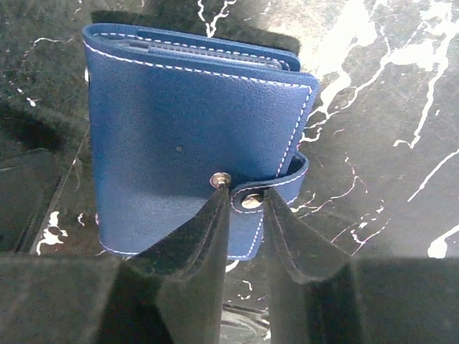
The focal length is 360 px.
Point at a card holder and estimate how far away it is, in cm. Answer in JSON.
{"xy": [201, 101], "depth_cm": 12.7}
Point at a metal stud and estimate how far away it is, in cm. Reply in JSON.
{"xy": [221, 179], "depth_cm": 14.9}
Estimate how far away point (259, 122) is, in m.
0.13
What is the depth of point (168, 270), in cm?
6.8
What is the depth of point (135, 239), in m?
0.17
